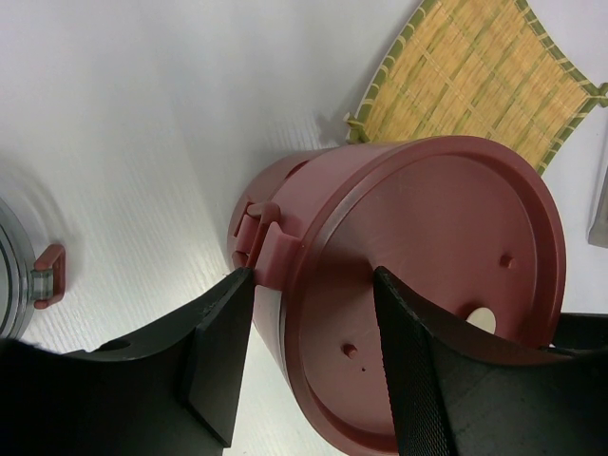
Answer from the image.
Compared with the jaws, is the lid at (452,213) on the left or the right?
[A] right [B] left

[A] right

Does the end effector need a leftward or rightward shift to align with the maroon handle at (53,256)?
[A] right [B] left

[B] left

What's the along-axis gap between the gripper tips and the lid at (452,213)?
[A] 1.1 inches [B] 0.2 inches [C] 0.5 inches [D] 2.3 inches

[A] 1.1 inches

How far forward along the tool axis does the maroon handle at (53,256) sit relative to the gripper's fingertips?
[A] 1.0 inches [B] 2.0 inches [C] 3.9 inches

[B] 2.0 inches

